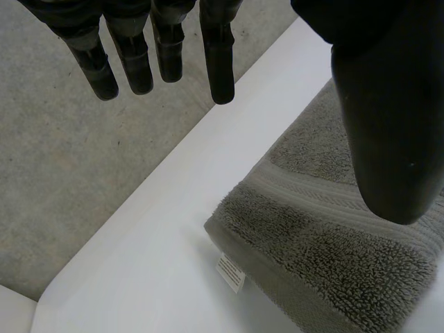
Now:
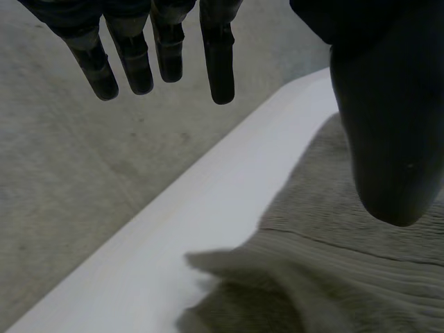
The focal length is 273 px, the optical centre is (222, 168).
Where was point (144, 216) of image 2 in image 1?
[215, 112]
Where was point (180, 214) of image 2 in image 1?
[251, 103]
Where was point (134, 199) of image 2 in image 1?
[203, 99]
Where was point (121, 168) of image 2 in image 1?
[189, 70]
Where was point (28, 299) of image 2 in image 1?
[130, 184]
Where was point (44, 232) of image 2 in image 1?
[133, 129]
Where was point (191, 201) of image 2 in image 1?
[261, 91]
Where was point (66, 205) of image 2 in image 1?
[146, 106]
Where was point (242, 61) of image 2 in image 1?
out of view
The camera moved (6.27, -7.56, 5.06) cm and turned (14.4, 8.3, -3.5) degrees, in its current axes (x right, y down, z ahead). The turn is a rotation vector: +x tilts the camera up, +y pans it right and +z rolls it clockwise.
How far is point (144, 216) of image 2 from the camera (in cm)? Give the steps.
Match in image 1: (215, 112)
Lens distortion: small
With the camera's turn undone = (215, 112) rotated by (-14.4, -8.3, 3.5) degrees = (177, 180)
Shift in y = 180 - 216 = -36 px
Pixels from centre = 180 - 168 = 12 px
Depth = (focal length × move down - pixels from centre × move ahead) / shift = (273 × (-7.56) - 12 × 5.06) / (-36) = (-2063.88 - 60.72) / (-36) = -2124.6 / (-36) = 59.0 cm
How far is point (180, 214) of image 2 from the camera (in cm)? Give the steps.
Match in image 1: (251, 103)
Lens distortion: small
With the camera's turn undone = (251, 103) rotated by (-14.4, -8.3, 3.5) degrees = (213, 174)
Shift in y = 174 - 214 = -40 px
Pixels from centre = 174 - 168 = 6 px
Depth = (focal length × move down - pixels from centre × move ahead) / shift = (273 × (-7.56) - 6 × 5.06) / (-40) = (-2063.88 - 30.36) / (-40) = -2094.24 / (-40) = 52.4 cm
